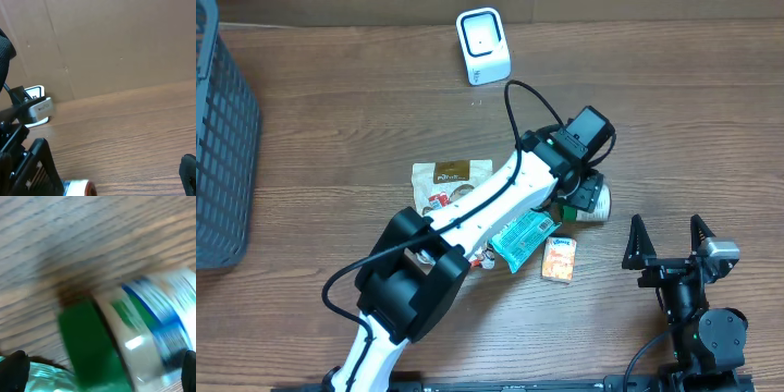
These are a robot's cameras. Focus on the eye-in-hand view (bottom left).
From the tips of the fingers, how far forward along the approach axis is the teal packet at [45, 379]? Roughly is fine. 3 centimetres.
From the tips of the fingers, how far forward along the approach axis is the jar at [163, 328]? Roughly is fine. 1 centimetre.
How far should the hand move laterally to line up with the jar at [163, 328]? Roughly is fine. 3 centimetres to the right.
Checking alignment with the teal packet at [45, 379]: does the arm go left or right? Left.
